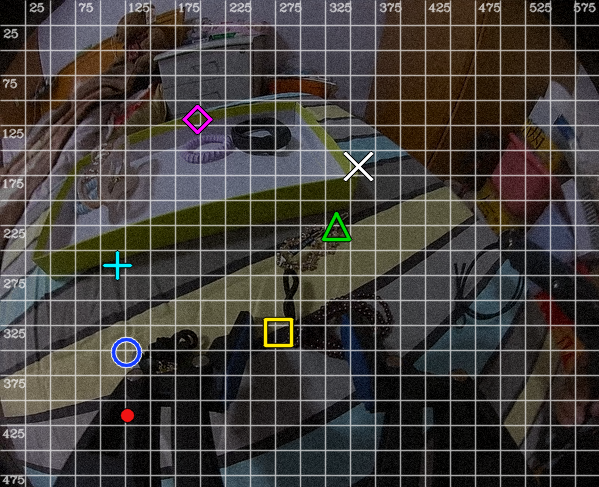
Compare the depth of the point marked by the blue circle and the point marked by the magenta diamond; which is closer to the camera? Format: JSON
{"result": "point marked by the blue circle"}

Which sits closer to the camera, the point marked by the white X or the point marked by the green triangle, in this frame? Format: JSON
{"result": "point marked by the green triangle"}

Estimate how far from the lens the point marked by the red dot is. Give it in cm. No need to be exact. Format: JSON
{"result_cm": 4}

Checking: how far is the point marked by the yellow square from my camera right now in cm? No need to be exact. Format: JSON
{"result_cm": 12}

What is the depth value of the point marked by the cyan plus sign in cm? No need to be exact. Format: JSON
{"result_cm": 14}

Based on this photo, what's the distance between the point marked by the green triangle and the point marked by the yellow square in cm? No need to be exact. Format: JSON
{"result_cm": 8}

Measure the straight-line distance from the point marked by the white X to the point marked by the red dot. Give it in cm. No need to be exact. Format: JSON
{"result_cm": 24}

